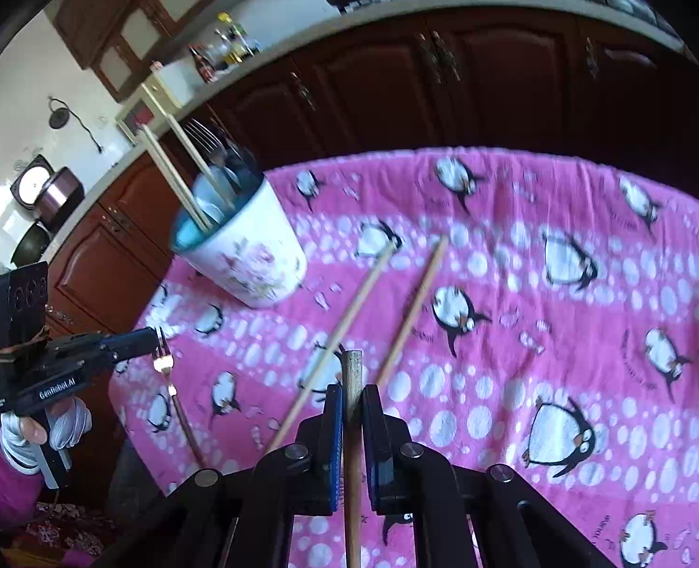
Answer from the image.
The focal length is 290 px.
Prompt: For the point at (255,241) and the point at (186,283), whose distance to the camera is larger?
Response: The point at (186,283)

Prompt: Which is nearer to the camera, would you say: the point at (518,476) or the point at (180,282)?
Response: The point at (518,476)

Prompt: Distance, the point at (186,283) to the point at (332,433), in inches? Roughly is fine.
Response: About 17 inches

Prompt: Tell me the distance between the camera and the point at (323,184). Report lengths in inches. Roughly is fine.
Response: About 14 inches

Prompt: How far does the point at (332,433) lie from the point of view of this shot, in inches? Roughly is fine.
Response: About 3 inches

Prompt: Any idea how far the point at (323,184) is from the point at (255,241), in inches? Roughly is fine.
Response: About 6 inches

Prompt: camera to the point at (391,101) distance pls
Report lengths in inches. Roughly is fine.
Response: About 29 inches

